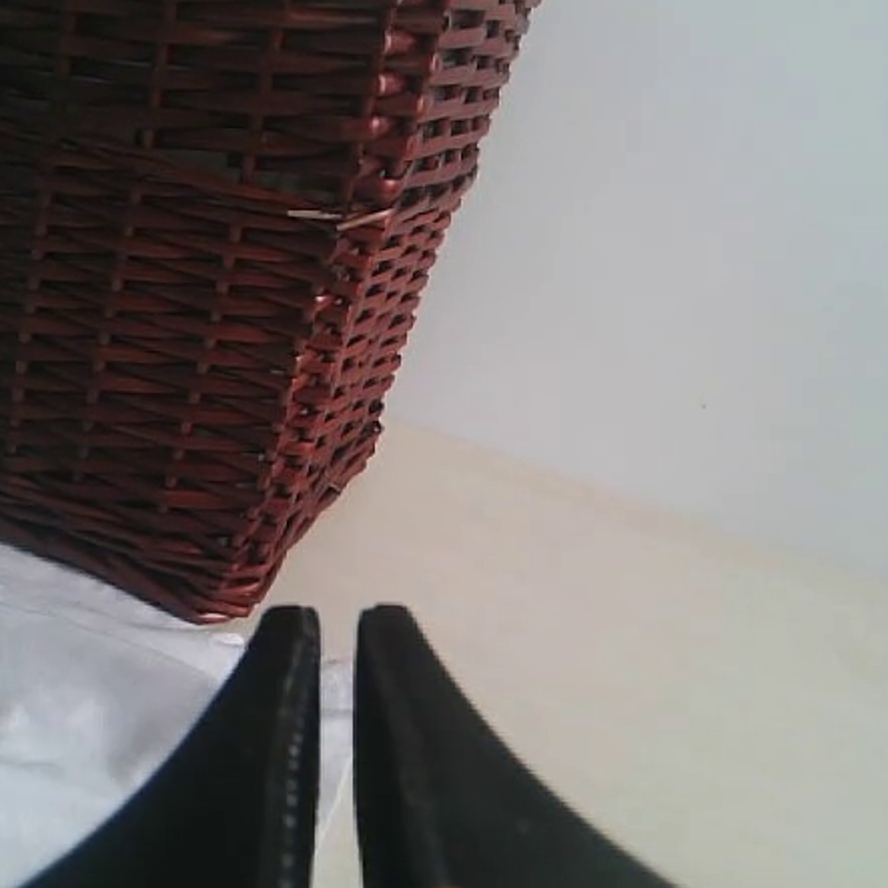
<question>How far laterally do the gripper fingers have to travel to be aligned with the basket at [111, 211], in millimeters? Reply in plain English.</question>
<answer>84 millimetres to the left.</answer>
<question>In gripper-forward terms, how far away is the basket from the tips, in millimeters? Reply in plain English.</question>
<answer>Around 296 millimetres to go.</answer>
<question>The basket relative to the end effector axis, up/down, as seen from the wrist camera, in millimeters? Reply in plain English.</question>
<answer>Estimate: 5 millimetres up.</answer>
